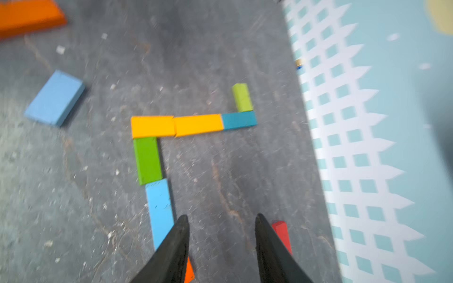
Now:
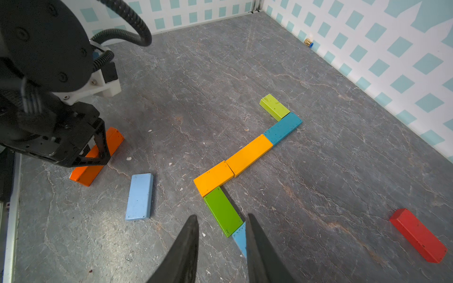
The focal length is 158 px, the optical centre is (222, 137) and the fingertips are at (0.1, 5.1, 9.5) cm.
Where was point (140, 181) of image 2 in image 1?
[65, 83]
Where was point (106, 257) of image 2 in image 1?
out of view
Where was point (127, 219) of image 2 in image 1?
[27, 115]
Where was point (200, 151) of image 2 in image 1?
[153, 93]
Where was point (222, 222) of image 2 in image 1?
[141, 170]
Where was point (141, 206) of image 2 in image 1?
[53, 111]
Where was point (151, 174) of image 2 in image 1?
[82, 84]
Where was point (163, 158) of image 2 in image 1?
[107, 76]
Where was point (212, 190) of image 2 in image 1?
[146, 137]
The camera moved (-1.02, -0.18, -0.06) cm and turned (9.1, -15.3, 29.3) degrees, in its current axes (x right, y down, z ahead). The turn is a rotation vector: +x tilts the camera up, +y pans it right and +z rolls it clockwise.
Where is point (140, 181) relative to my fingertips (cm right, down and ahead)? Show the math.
Match in image 1: (65, 83)
Lens distortion: small
Without the rotation = (65, 83) rotated by (-9.1, 15.3, -29.3) degrees = (133, 174)
Disparity in x = 133 - 140 = -7 px, too small to triangulate
Depth ≈ 24.5 cm
Right of the camera ≈ -12.7 cm
Down from the camera ≈ 6.3 cm
Offset = (right, down, depth) - fingertips = (-12.7, 6.3, 24.5) - (0.1, 5.1, 9.5) = (-12.8, 1.2, 15.0) cm
Between the fingers? no
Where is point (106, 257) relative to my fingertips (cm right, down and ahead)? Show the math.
Match in image 1: out of view, so can't triangulate
Depth ≈ 20.8 cm
Right of the camera ≈ -15.3 cm
Down from the camera ≈ 14.8 cm
Offset = (right, down, depth) - fingertips = (-15.3, 14.8, 20.8) - (0.1, 5.1, 9.5) = (-15.4, 9.7, 11.3) cm
Between the fingers? no
